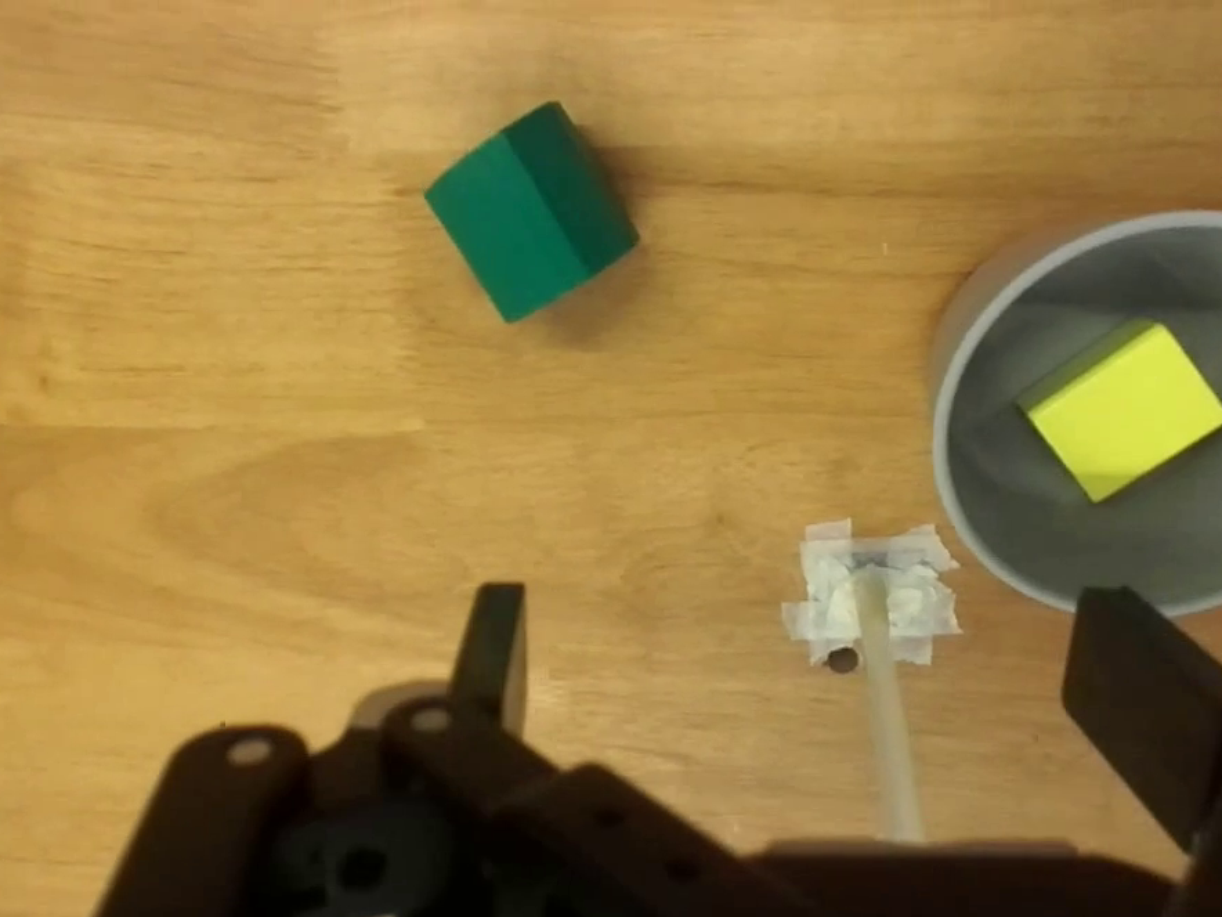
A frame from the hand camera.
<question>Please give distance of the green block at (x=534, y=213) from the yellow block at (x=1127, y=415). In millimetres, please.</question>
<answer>roughly 139 mm</answer>
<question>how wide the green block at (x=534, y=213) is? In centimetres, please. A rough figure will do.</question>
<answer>roughly 4 cm</answer>
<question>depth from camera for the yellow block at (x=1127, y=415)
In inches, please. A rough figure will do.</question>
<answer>roughly 9 in</answer>
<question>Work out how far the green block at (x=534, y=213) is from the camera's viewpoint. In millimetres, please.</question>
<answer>roughly 230 mm</answer>
